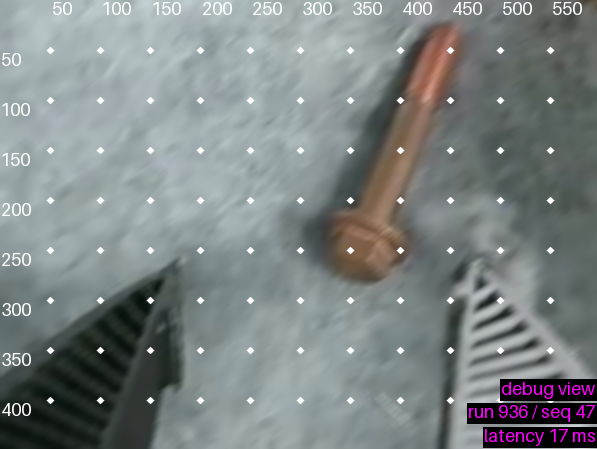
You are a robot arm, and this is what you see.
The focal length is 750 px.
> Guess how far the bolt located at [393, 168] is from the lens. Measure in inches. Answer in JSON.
{"answer_in": 7.0}
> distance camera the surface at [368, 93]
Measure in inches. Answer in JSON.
{"answer_in": 7.7}
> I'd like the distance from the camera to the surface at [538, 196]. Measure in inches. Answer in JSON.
{"answer_in": 7.5}
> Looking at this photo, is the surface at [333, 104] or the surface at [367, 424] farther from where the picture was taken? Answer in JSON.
{"answer": "surface at [333, 104]"}
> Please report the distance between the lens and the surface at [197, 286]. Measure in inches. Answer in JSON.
{"answer_in": 6.8}
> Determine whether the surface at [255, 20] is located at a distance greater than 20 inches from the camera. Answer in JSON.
{"answer": false}
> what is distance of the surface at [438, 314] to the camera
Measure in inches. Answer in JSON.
{"answer_in": 7.0}
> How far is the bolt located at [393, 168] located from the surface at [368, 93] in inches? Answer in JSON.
{"answer_in": 1.1}
